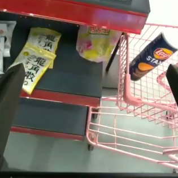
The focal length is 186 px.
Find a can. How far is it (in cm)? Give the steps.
Location: (152, 56)
Opposite edges: (146, 45), (161, 63)
Size in the image = √((161 - 146)² + (63 - 45)²) = 23 px
Physical size ≈ 6.7 cm
Distance = focal length × physical size / size in the image = 186 × 6.7 / 23 = 54.2 cm
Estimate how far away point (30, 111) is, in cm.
102.9
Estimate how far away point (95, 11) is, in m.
0.332
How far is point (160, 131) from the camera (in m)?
1.172
